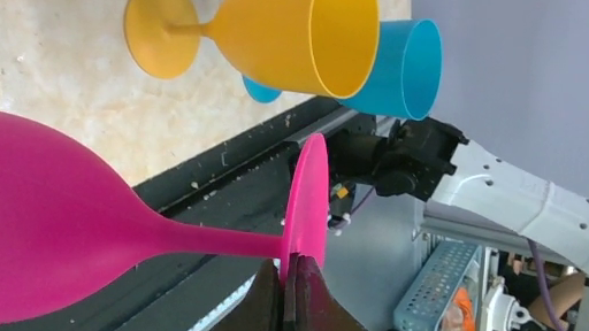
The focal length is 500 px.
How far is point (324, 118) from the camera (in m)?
0.621
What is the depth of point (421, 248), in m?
0.989
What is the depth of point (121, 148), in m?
0.380
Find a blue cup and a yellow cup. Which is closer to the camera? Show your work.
Blue cup: at (399, 90), depth ≈ 38.2 cm
Yellow cup: at (291, 29), depth ≈ 27.5 cm
Depths: 27.5 < 38.2
Closer: yellow cup
